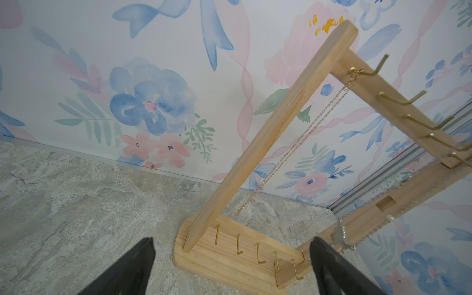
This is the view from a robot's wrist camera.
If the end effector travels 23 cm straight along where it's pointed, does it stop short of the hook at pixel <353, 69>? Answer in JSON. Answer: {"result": false}
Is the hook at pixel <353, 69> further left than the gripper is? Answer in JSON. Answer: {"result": false}
